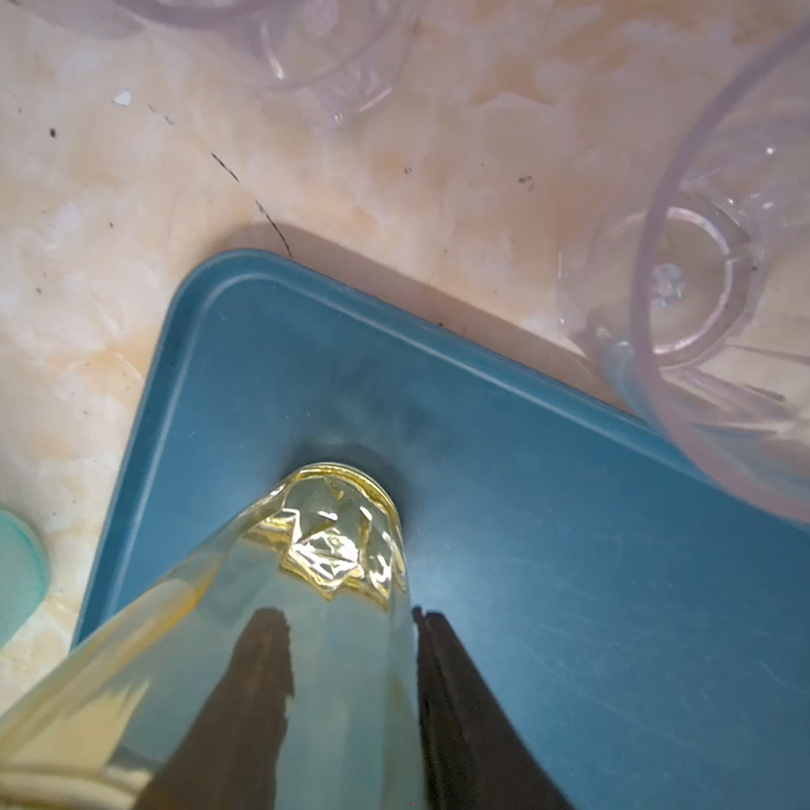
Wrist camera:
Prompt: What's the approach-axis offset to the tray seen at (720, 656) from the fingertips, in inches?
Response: Approx. 2.1 in

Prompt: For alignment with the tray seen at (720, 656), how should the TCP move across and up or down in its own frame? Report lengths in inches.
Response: Right: 5.7 in / down: 2.9 in

